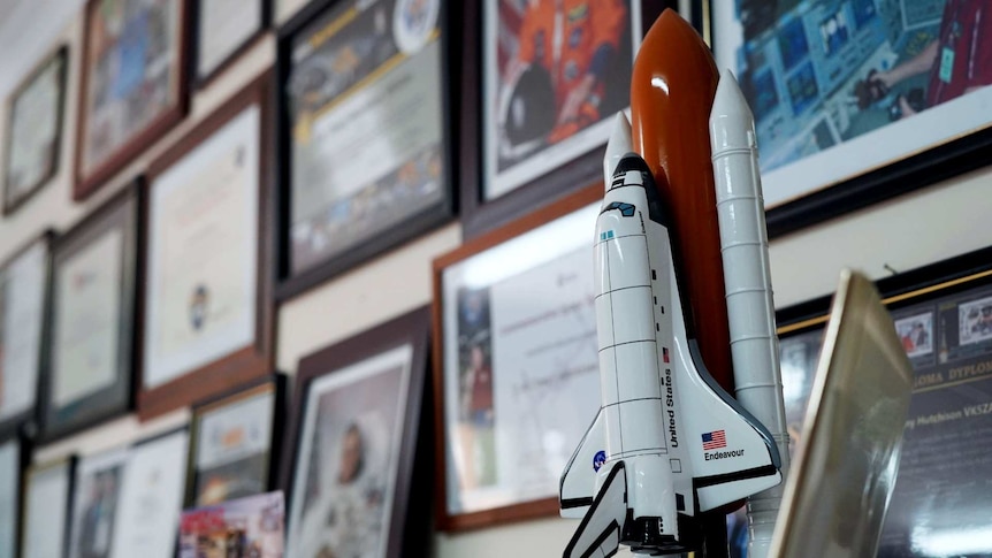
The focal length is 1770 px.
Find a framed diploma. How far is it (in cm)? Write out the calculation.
Location: (207, 260)
Edge pixels: (183, 405), (242, 91)
Size in pixels = √((242 - 183)² + (405 - 91)²) = 319 px
True size ≈ 36.8 cm
Depth = focal length · true size / size in pixels = 1770 · 36.8 / 319 = 204.2 cm
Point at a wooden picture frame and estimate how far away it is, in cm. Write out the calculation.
Location: (261, 325)
Edge pixels: (189, 404), (254, 79)
Size in pixels = √((254 - 189)² + (404 - 79)²) = 331 px
True size ≈ 37.5 cm
Depth = focal length · true size / size in pixels = 1770 · 37.5 / 331 = 200.5 cm
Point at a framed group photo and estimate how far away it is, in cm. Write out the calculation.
Location: (516, 364)
Edge pixels: (485, 522), (543, 208)
Size in pixels = √((543 - 485)² + (522 - 208)²) = 319 px
True size ≈ 28.9 cm
Depth = focal length · true size / size in pixels = 1770 · 28.9 / 319 = 160.4 cm
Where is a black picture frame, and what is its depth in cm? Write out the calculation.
Location: (126, 322)
Edge pixels: (77, 430), (128, 184)
Size in pixels = √((128 - 77)² + (430 - 184)²) = 251 px
True size ≈ 31.4 cm
Depth = focal length · true size / size in pixels = 1770 · 31.4 / 251 = 221.4 cm
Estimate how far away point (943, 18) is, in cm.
136.1
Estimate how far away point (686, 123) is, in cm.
130.7
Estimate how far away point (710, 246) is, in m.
1.293
